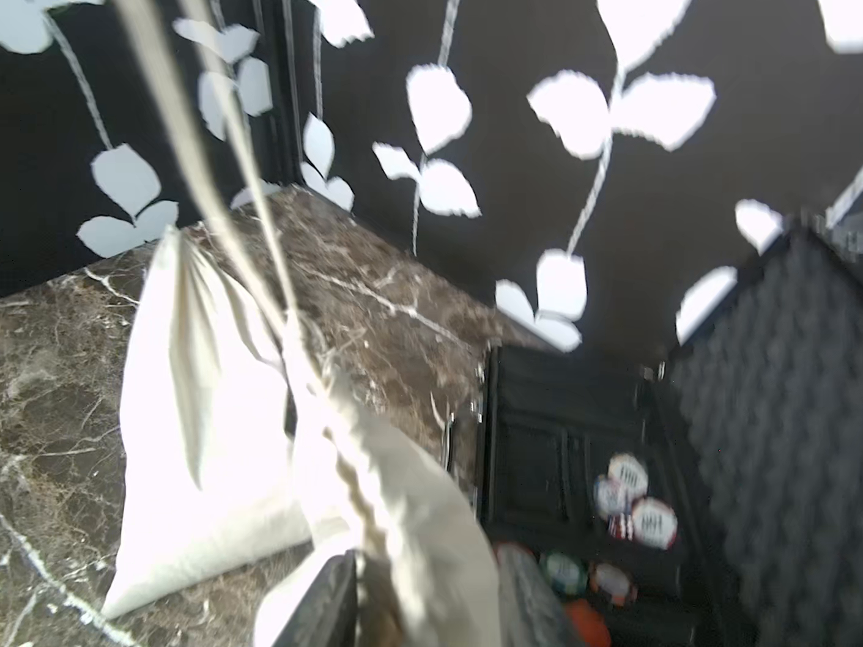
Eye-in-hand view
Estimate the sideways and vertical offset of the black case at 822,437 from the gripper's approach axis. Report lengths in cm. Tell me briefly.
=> You'd move 29.0 cm right and 10.9 cm down.
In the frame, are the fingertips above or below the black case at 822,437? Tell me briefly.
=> In the frame, the fingertips are below the black case at 822,437.
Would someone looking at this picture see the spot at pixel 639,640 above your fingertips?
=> No.
